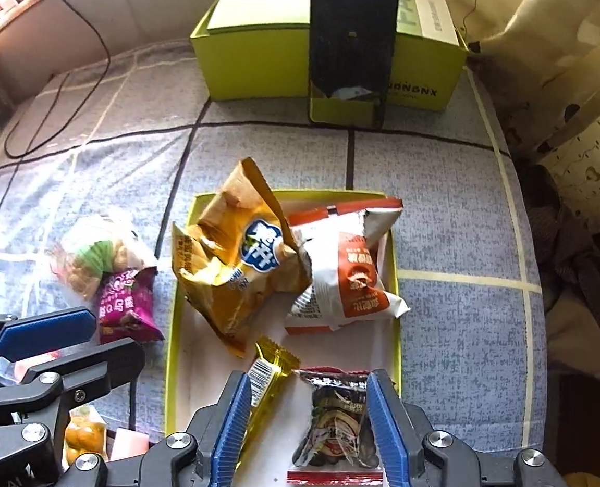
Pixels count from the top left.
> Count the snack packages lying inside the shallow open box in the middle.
There are four snack packages in the box.
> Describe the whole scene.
A shallow box with yellow-green edges holds several packaged snacks on a grey-blue checked cloth, with more small packages lying to its left. Black gripper parts with blue pads reach in from the bottom, and a dark phone-like object stands in front of a lime-green box at the back.
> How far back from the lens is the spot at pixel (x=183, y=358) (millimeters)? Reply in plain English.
Its depth is about 212 millimetres.
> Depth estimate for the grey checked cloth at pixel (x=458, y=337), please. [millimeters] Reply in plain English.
Roughly 218 millimetres.
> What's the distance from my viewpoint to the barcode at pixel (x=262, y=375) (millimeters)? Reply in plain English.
It's 193 millimetres away.
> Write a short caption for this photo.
A robot gripper reaches toward packaged snacks in a shallow box on a checked cloth.
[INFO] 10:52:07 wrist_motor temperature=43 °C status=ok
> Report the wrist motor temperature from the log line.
43 °C
